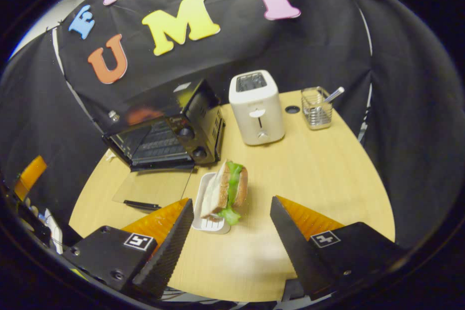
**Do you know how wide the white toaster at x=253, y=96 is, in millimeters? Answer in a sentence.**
The white toaster at x=253, y=96 is approximately 121mm in width.

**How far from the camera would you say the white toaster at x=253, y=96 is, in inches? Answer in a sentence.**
From where the picture was taken, the white toaster at x=253, y=96 is about 14.6in away.

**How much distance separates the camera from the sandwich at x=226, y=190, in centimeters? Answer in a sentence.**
The depth of the sandwich at x=226, y=190 is 24.0cm.

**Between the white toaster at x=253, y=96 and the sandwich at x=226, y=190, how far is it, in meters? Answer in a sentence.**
A string stretched from the sandwich at x=226, y=190 to the white toaster at x=253, y=96 would measure 0.251m.

